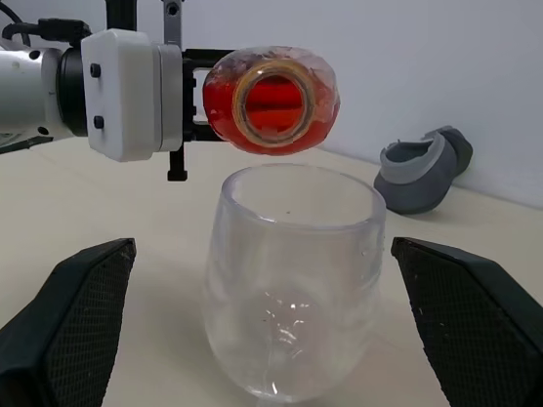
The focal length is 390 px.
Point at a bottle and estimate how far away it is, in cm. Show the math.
Position in the image: (271, 99)
Edge pixels: (203, 101), (339, 101)
Span in pixels = 339 - 203 = 136 px
Actual span: about 5.8 cm
Distance from the camera = focal length * actual span / span in pixels = 390 * 5.8 / 136 = 16.6 cm
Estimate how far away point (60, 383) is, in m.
0.06
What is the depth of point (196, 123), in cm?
19.6
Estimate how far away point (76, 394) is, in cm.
6.5
